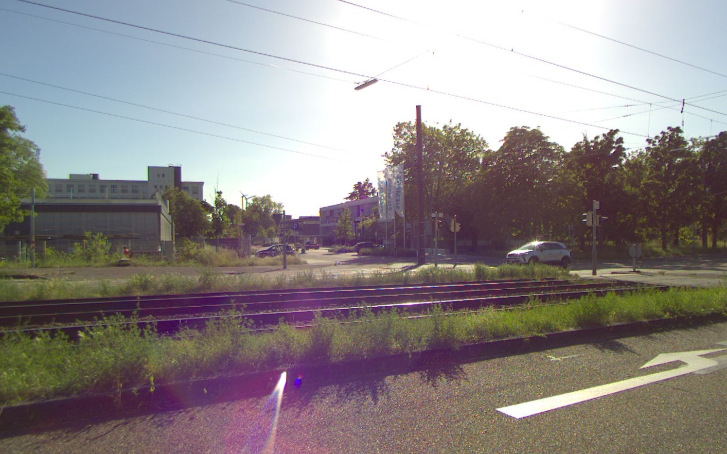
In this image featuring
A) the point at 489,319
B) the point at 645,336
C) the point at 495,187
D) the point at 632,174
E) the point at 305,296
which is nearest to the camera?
the point at 489,319

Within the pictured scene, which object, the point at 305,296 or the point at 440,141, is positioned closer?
the point at 305,296

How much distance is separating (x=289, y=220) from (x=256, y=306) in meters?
25.6

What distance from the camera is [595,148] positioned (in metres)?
46.5

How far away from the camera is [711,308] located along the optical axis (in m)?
9.65

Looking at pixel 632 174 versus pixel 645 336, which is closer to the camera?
pixel 645 336

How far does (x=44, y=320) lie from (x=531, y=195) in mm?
42216

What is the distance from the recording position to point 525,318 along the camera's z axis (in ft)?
24.1

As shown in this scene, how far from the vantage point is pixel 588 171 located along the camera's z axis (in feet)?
147

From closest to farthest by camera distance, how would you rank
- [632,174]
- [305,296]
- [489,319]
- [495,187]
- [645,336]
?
[489,319] < [645,336] < [305,296] < [495,187] < [632,174]

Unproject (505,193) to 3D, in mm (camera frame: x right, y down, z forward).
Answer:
(14116, -3184, 48503)

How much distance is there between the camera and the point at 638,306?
8.34m

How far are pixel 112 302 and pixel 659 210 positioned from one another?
5942 cm

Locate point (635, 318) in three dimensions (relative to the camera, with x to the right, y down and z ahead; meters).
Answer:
(4.57, 1.48, 8.17)

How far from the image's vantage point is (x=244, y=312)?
335 inches

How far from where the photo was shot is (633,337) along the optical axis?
7391 millimetres

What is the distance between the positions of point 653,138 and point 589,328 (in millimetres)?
57010

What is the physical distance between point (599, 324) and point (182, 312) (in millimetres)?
7097

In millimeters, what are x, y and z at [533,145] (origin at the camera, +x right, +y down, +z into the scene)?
(16587, -7679, 47601)

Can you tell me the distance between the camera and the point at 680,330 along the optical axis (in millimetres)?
8013

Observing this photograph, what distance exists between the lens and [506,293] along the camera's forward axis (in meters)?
12.3

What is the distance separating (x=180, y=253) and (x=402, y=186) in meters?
40.7

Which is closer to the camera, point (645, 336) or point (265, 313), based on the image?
point (645, 336)
